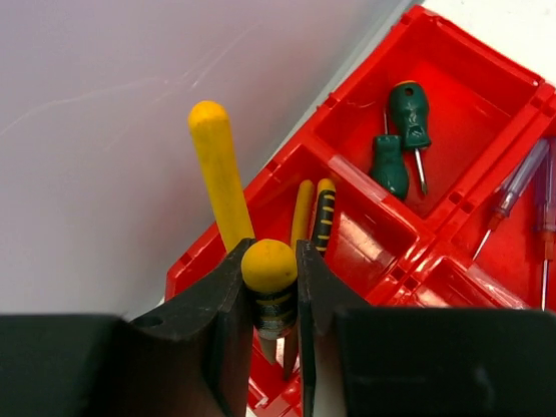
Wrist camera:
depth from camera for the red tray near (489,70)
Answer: Around 31.2 centimetres
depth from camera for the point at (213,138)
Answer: Around 13.3 centimetres
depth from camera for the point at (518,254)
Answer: Around 30.3 centimetres
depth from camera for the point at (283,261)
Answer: Around 10.9 centimetres
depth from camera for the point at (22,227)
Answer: Around 20.1 centimetres
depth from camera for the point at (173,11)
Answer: Around 20.4 centimetres
